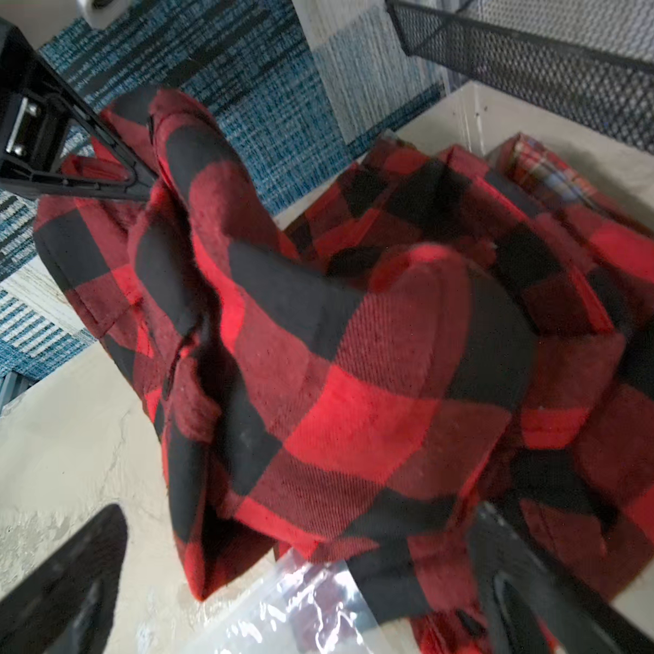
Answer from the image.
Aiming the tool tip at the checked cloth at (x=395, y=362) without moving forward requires 2.7 cm to the right and 3.4 cm up.
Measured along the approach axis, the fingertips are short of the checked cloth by 2.4 cm.
